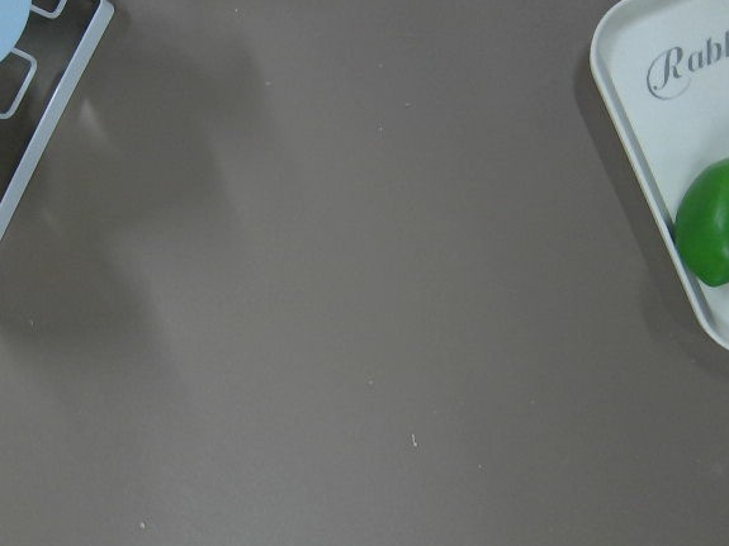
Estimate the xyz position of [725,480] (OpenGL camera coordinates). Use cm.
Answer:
(21.3, -12.2, -34.7)

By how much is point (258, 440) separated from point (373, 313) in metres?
0.110

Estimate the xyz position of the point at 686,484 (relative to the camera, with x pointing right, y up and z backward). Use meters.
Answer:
(0.190, -0.125, -0.349)

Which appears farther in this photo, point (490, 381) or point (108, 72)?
point (108, 72)

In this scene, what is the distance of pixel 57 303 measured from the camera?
392 mm

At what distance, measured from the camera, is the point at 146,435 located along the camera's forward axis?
0.386m

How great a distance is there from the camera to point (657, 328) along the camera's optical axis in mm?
350

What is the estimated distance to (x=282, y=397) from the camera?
37.6 cm

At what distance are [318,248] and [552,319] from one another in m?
0.149

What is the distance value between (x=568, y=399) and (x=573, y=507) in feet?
0.213

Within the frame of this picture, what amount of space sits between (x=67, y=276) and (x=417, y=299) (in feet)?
0.759

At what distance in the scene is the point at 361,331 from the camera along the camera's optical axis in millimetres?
370

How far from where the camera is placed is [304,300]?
14.71 inches

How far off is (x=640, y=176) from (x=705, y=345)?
107 millimetres

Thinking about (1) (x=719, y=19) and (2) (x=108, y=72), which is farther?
(2) (x=108, y=72)

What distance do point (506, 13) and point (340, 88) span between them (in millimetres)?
111

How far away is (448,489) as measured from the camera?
36.5cm

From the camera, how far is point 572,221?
355mm

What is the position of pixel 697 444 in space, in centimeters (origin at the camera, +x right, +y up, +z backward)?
(19.7, -10.1, -34.8)

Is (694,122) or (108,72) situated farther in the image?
(108,72)

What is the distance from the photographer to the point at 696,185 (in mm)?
323
